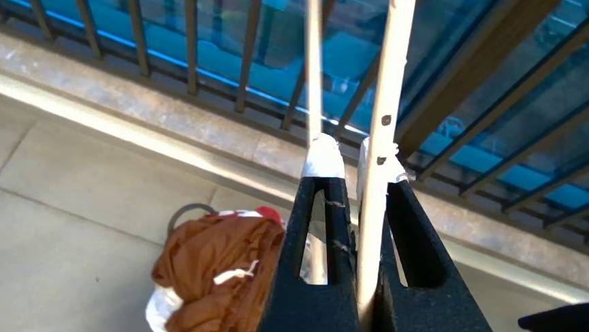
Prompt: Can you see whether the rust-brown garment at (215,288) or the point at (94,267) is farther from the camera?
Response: The point at (94,267) is the farther one.

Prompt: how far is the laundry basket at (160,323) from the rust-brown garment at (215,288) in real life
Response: Roughly 5.8 inches in a straight line.

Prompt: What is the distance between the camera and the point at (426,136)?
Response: About 41.2 inches.

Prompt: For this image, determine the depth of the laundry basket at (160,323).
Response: Maybe 36.0 inches.

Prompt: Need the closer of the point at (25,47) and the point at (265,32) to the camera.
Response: The point at (265,32) is nearer.

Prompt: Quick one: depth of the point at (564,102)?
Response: Depth: 32.4 inches.

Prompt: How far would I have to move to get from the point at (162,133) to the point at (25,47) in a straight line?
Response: approx 16.2 inches

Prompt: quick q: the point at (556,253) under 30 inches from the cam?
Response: No.

